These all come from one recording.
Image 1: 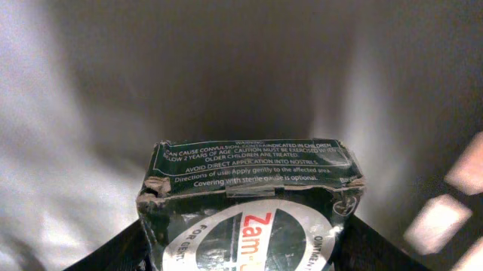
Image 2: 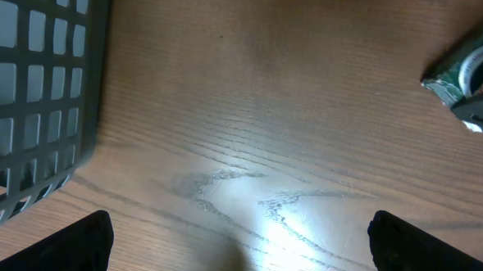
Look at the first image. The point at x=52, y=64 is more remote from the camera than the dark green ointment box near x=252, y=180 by 21 millimetres.
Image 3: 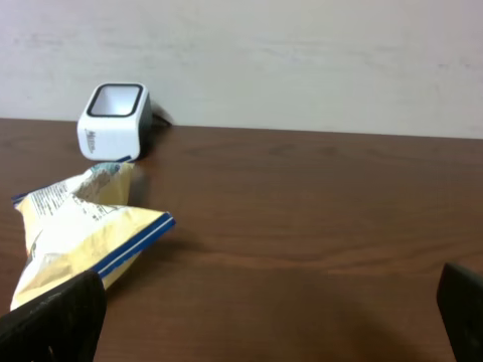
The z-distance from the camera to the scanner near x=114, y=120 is 476 millimetres.
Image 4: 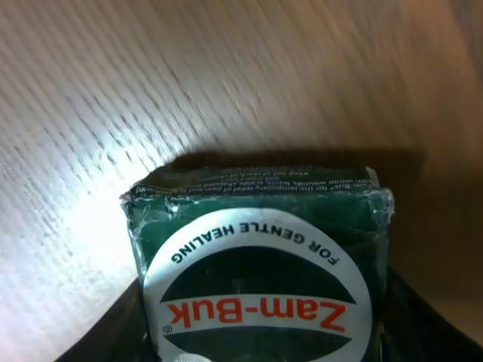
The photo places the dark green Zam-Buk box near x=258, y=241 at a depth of 67 millimetres.
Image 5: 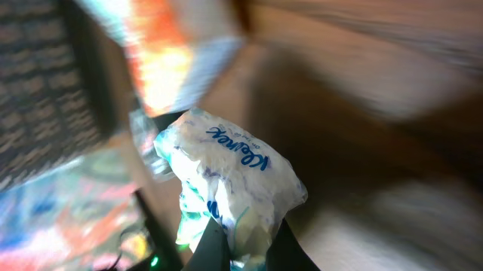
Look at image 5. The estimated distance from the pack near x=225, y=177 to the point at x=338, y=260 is 59 millimetres.
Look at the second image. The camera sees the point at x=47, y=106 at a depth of 203 millimetres.
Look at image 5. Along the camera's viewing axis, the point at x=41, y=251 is 932 millimetres out.
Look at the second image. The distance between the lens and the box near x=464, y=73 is 206 millimetres.
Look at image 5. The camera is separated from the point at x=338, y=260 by 96 millimetres.
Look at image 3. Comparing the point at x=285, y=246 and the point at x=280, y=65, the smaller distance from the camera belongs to the point at x=285, y=246.
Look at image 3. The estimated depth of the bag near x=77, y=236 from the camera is 256 millimetres.
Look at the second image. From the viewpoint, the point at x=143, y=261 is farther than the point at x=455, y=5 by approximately 94 millimetres.
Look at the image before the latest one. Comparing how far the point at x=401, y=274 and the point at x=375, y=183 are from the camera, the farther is the point at x=401, y=274.
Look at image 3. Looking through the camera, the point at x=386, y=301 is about 280 millimetres away.
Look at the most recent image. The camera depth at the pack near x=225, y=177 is 81 millimetres.
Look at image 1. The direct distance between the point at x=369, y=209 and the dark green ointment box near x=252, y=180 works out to 104 millimetres.
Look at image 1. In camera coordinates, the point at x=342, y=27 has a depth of 94 millimetres.
